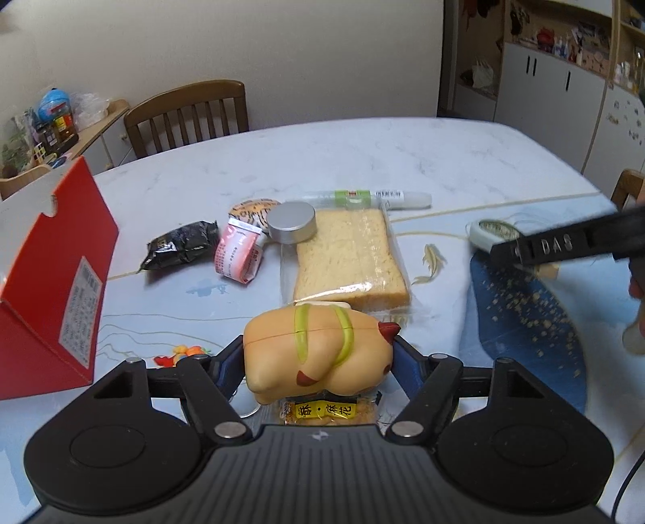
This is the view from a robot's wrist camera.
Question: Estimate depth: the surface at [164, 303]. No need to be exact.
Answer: Approximately 0.23 meters.

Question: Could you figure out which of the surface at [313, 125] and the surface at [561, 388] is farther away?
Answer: The surface at [313, 125].

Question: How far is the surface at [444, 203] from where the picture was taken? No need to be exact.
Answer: Approximately 0.31 meters.

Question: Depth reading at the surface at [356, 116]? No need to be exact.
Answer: Approximately 1.14 meters.

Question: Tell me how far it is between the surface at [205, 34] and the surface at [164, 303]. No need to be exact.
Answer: Approximately 1.04 meters.

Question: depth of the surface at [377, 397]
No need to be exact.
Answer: Approximately 0.16 meters.

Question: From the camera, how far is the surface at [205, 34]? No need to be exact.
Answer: Approximately 0.76 meters.

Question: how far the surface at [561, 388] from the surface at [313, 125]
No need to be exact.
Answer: Approximately 0.51 meters.

